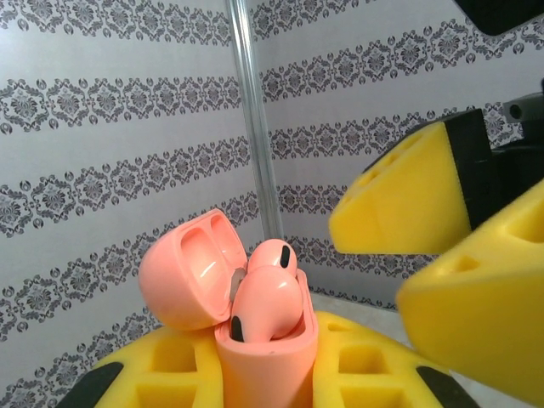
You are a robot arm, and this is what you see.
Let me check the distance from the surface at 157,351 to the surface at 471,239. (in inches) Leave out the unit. 2.6
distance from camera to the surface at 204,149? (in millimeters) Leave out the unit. 711
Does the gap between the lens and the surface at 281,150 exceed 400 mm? Yes
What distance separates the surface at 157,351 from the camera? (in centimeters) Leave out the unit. 6.7
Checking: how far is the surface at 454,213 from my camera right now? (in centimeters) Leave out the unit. 13.4
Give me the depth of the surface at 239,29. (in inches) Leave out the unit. 29.3
